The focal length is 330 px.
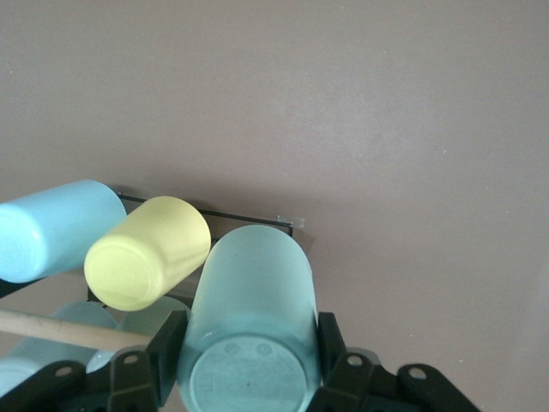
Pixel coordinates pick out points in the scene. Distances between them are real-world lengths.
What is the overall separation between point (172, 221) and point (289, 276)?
13.1 cm

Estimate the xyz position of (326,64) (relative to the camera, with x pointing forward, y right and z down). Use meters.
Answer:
(0.348, 0.052, -0.150)

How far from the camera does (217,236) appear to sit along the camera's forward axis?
0.38 metres

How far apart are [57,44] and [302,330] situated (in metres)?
0.41

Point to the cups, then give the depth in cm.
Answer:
(248, 310), 13.9 cm

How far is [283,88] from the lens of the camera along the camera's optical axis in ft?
1.16

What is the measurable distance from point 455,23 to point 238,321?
1.204ft

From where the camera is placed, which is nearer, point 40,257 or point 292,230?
point 40,257

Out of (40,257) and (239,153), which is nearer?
(40,257)

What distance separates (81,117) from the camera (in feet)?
1.22

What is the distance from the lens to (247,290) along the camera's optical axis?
0.15 meters

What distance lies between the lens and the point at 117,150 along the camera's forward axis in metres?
0.38

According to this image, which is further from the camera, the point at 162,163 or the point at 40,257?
the point at 162,163

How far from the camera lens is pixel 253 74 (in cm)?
35.4

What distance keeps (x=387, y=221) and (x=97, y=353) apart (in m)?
0.30

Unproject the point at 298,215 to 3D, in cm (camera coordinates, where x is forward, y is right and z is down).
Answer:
(37.5, 2.5, 1.0)

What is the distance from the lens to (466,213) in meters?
0.36

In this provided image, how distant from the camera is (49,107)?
37.1 centimetres
